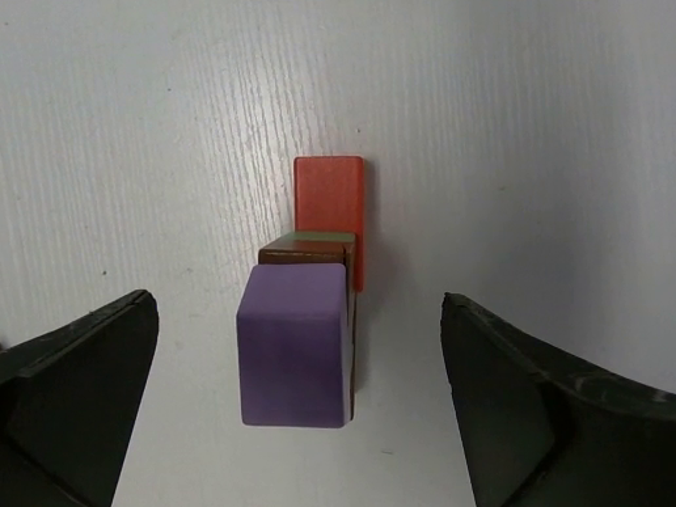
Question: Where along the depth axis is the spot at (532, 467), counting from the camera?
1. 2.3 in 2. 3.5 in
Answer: 2. 3.5 in

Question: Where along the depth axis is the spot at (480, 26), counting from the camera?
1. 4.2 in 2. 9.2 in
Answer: 2. 9.2 in

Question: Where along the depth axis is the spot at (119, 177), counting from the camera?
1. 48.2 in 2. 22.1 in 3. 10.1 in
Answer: 3. 10.1 in

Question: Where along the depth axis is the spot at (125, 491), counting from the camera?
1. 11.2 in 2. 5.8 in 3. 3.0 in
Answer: 1. 11.2 in

